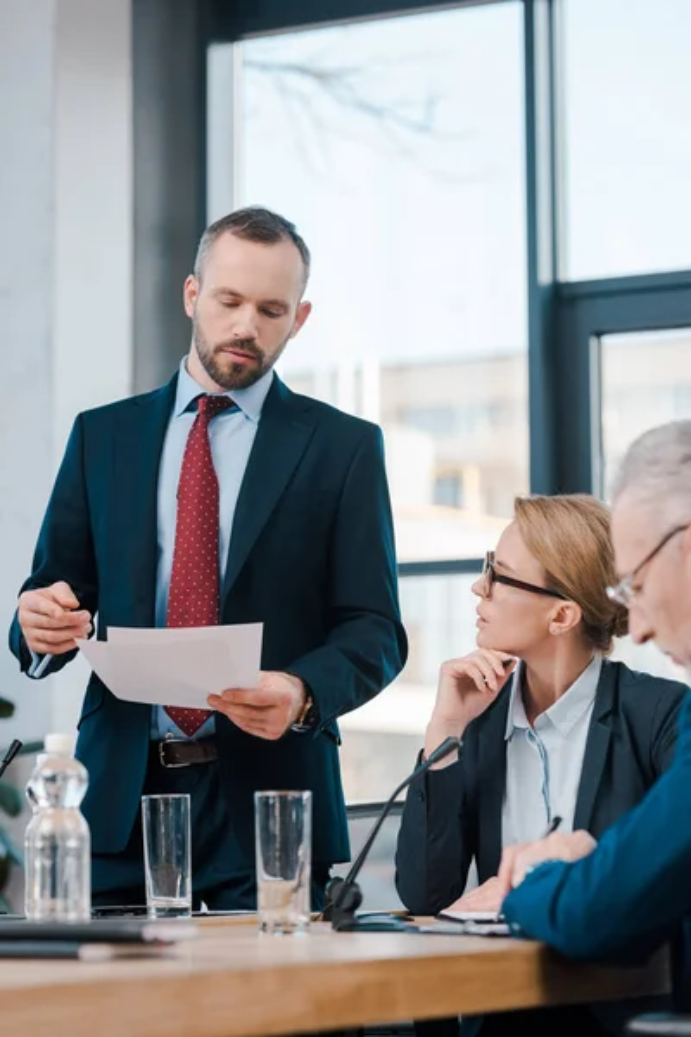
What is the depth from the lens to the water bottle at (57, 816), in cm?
202.3
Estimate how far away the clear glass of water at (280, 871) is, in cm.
196.1
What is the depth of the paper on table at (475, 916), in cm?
206.7
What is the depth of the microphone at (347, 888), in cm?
203.7
